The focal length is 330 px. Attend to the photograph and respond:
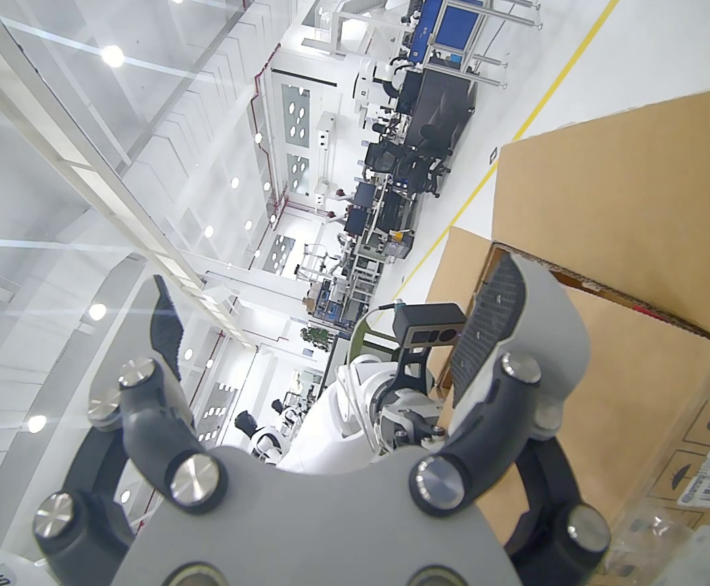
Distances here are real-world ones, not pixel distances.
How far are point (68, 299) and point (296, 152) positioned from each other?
15.004 feet

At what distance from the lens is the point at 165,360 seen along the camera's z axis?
0.086m

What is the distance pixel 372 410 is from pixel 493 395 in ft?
1.046

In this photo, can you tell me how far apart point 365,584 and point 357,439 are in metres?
0.379

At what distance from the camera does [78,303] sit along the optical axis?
4.173 m

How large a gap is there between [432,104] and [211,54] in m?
3.290

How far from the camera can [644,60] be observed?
49.45 inches

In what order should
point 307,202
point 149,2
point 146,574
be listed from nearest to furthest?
point 146,574 → point 149,2 → point 307,202

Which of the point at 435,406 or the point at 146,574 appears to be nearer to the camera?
the point at 146,574

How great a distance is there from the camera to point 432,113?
12.684 feet

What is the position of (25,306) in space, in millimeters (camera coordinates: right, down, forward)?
(-4036, 200, 3548)

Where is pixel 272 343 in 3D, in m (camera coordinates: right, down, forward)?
(-1.858, 1.121, 7.215)

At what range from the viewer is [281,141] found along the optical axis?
20.418 feet

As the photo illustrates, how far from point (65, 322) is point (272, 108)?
4.966m

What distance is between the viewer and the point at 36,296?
3.626 meters

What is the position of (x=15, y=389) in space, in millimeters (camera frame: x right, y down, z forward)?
(-4302, 1259, 3697)

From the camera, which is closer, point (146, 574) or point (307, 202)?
point (146, 574)

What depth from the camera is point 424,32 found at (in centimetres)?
291.1

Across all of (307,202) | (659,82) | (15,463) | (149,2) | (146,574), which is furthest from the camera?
(307,202)

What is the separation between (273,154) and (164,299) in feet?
23.521

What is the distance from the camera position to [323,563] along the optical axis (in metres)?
0.051

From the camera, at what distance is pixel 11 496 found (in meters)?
3.787

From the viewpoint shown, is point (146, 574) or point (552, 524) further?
point (552, 524)
